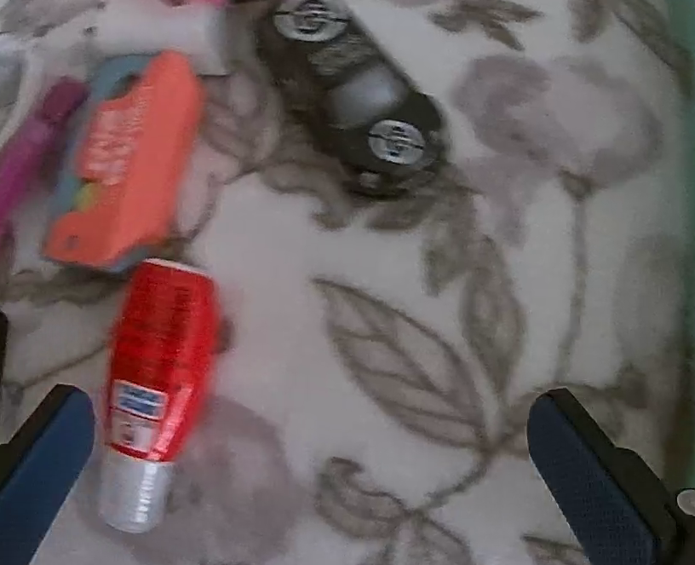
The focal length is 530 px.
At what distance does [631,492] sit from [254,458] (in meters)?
0.10

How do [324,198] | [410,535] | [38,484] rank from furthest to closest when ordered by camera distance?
1. [324,198]
2. [410,535]
3. [38,484]

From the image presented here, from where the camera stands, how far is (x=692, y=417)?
12.3 centimetres

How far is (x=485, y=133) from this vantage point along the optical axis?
0.15 metres

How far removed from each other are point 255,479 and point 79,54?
0.17 meters

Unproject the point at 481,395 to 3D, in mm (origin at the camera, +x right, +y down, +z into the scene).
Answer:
(36, 30, 134)

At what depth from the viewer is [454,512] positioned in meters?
0.13

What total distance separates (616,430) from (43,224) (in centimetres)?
19.0

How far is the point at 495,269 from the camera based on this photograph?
0.14m

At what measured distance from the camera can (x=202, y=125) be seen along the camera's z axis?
15.8 centimetres

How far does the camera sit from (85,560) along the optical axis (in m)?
0.13

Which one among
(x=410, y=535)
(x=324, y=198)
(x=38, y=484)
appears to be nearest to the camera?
(x=38, y=484)

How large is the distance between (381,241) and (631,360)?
79 millimetres

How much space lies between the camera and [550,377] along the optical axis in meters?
0.13

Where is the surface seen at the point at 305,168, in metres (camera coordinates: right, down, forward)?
(-0.012, -0.033, 0.151)

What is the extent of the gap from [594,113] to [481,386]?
9.0 cm

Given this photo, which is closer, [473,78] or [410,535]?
[410,535]

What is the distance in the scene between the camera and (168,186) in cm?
14.2

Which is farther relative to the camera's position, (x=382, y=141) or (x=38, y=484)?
(x=382, y=141)

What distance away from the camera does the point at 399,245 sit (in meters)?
0.14

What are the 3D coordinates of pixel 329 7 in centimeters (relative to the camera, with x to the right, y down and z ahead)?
(-0.4, -7.7, 13.2)

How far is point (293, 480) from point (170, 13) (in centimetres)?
14.1
